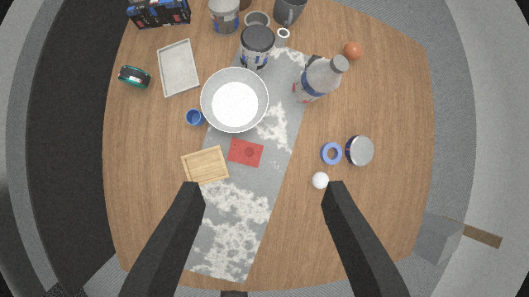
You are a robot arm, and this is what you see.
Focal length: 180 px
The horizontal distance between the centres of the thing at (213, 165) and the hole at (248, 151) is 10.7 centimetres.
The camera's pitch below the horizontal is 82 degrees.
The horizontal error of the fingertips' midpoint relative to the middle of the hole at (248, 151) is 1.1 centimetres.
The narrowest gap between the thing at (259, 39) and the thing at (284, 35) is 4.2 centimetres.
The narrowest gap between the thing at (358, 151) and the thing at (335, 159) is 1.7 centimetres.
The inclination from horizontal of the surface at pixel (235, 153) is 0 degrees.
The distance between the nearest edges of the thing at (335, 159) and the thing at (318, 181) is 2.4 centimetres.
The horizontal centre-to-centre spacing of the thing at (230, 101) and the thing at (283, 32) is 20.3 centimetres.
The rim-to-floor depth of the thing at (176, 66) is 1.2 centimetres.
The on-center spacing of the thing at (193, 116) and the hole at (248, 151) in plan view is 14.3 centimetres.
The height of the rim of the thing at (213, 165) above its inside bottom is 1.0 centimetres.
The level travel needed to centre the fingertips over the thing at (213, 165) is 9.9 centimetres.
